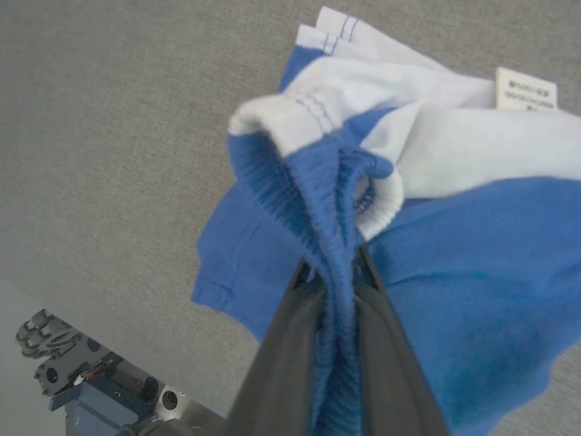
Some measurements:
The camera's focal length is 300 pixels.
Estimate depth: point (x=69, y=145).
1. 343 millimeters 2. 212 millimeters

2.

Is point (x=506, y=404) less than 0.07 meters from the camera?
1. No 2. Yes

1.

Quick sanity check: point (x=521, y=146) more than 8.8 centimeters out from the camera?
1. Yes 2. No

1.

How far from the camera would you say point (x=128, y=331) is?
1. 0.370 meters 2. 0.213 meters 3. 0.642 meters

2.

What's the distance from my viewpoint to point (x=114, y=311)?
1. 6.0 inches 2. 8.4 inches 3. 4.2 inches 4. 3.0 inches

2.

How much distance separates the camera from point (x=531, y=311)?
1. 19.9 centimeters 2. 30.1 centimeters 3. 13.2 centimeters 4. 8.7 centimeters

3.

